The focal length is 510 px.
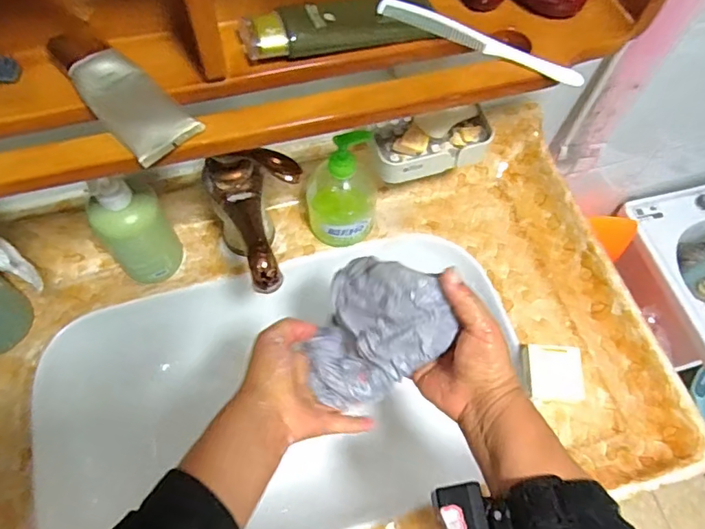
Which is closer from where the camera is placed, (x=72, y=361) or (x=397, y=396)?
(x=72, y=361)

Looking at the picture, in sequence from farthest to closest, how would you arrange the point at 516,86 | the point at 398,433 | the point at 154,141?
the point at 398,433 → the point at 516,86 → the point at 154,141

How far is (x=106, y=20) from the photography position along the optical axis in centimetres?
42.6

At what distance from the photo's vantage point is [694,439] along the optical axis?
0.532 m

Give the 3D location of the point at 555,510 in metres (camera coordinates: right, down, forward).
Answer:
(0.126, 0.153, 0.315)

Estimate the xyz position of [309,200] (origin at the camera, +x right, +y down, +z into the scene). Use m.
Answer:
(-0.056, -0.083, 0.662)

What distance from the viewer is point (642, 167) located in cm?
124.0

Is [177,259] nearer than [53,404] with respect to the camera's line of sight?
No

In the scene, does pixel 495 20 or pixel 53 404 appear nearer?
pixel 495 20

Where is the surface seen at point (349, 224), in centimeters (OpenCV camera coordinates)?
(-0.4, -4.8, 63.3)

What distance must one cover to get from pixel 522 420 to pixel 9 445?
1.757 ft

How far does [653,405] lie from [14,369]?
0.728 metres

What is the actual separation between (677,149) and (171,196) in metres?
1.162

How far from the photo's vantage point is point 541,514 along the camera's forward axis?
1.036ft

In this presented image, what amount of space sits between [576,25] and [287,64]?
0.263 m

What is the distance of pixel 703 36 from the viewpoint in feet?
3.652

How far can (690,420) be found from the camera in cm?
54.1

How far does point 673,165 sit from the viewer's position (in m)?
1.223

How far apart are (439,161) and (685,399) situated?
37.1 centimetres

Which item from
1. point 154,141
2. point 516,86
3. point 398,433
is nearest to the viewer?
point 154,141

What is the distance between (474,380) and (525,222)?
36.9 centimetres

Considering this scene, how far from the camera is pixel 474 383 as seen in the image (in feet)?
1.288

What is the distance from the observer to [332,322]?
1.618 feet
